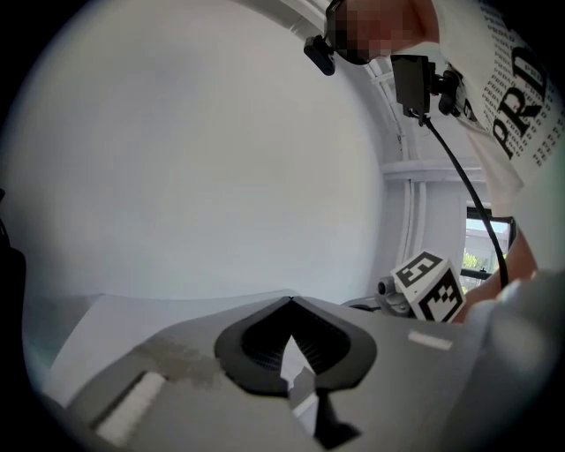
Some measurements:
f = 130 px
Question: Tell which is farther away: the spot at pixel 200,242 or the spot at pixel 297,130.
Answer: the spot at pixel 297,130

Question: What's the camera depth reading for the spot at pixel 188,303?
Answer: 0.357 metres

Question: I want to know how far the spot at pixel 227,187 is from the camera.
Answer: 0.417 metres

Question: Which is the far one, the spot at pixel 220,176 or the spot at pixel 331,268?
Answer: the spot at pixel 331,268

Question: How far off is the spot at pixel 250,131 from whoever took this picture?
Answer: 0.428 metres

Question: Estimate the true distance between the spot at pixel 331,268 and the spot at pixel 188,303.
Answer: 0.789 metres

